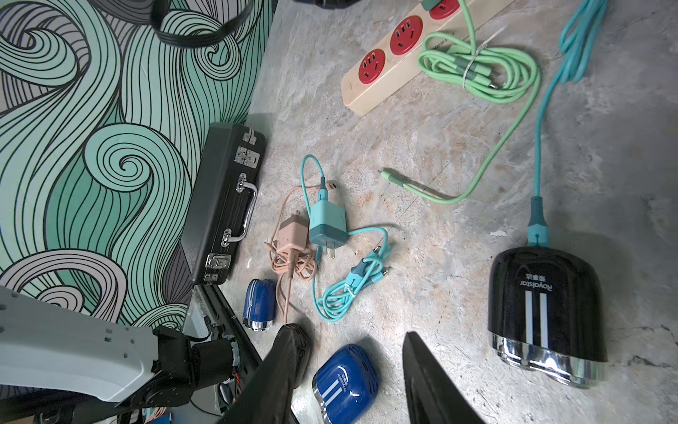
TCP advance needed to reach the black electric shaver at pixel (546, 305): 41 mm
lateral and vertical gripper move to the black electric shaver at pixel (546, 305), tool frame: right by 118 mm and down by 22 mm
